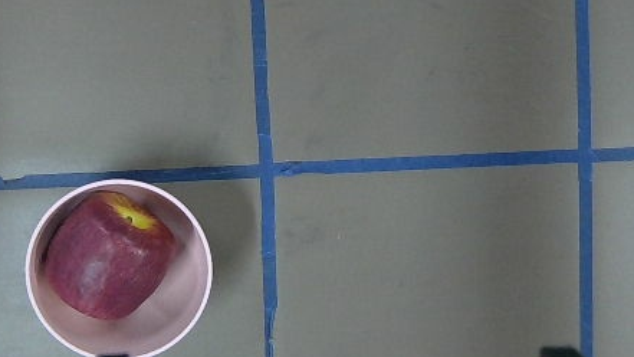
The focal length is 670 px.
- Is the apple too broad to fit between fingers with a 2 in opening?
A) Yes
B) No
- A
- On screen, relative to the apple, is the bowl near <161, 321> up or down?
A) up
B) down
- B
